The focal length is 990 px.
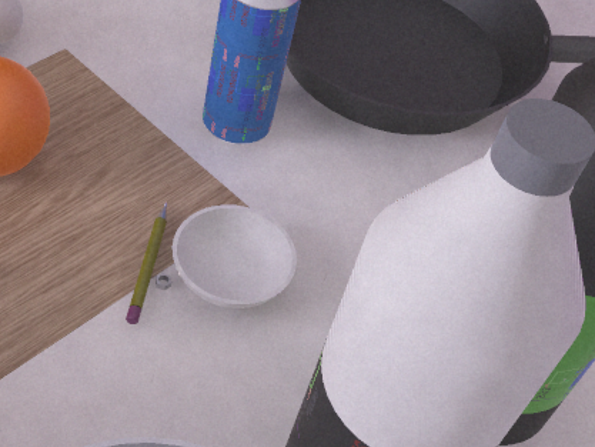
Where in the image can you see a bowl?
[234,256]

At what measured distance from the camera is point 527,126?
1.084ft

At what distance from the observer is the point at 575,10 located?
929 millimetres

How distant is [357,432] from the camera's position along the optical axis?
0.421 metres

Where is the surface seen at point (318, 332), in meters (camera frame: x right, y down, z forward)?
(0.014, 0.070, 0.644)

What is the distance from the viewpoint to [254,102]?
703 millimetres

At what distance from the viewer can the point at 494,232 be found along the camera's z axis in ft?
1.127

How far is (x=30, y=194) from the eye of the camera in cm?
67.1

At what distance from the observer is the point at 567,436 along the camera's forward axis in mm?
630

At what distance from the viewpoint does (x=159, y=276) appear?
642 mm

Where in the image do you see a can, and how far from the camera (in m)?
[250,49], 0.665 m

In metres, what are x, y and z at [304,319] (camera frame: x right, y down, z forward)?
(0.004, 0.062, 0.648)
